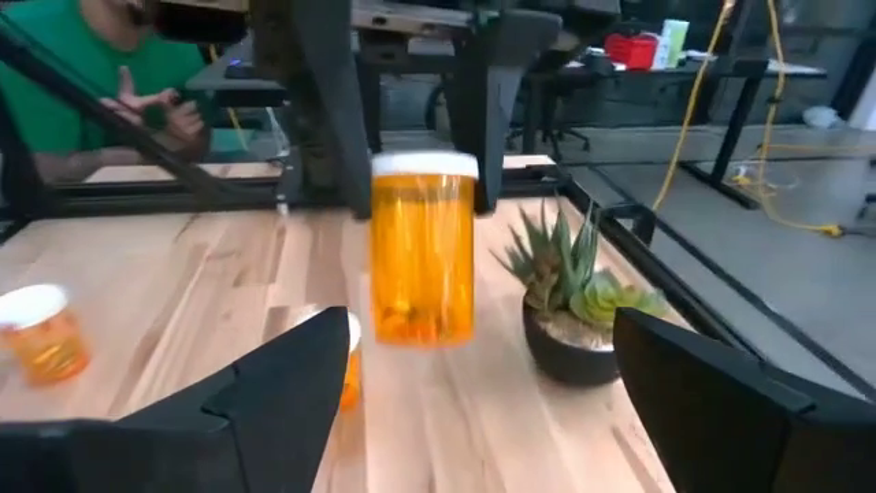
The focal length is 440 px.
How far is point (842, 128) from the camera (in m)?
4.04
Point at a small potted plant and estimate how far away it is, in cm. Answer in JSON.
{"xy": [582, 301], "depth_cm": 34.1}
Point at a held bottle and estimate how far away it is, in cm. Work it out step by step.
Location: (426, 254)
Edge pixels: (419, 345), (423, 151)
Size in the image = sqrt((423 - 419)**2 + (345 - 151)**2) = 194 px
True size ~ 6.9 cm
Depth = focal length * true size / size in the image = 440 * 6.9 / 194 = 15.6 cm
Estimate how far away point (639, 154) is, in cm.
334.1
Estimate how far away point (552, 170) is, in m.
0.73
